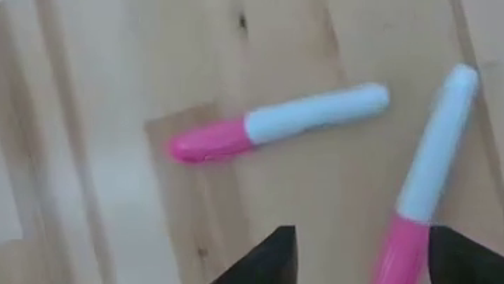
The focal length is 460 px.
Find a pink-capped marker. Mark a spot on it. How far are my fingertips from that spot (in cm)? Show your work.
Where the fingertips would meet: at (363, 240), depth ≈ 10.9 cm
Pink-capped marker: at (403, 259), depth ≈ 15.0 cm
Forward = object depth - fingertip depth = 15.0 - 10.9 = 4.1 cm
Right of the fingertips ≈ 1.7 cm
Down from the fingertips ≈ 1.3 cm
Straight-line distance = sqrt(forward^2 + right^2 + down^2) = sqrt(4.1^2 + 1.7^2 + 1.3^2) = 4.6 cm
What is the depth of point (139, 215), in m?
0.197
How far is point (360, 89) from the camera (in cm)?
15.5
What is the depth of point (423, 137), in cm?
14.8
